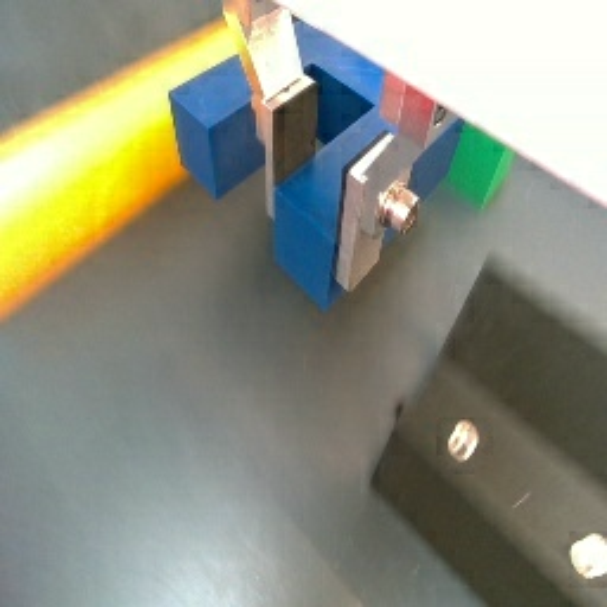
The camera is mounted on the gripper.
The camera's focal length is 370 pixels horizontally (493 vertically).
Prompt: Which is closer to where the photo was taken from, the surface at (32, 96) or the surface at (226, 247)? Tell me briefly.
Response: The surface at (226, 247), it seems.

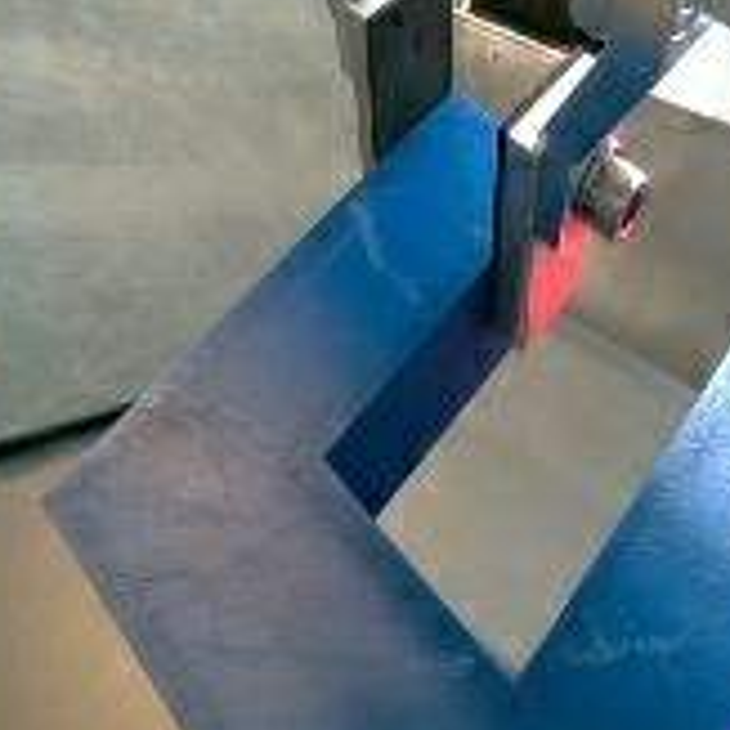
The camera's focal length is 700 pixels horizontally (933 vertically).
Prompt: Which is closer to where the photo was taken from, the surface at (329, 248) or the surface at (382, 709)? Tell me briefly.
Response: The surface at (382, 709), it seems.

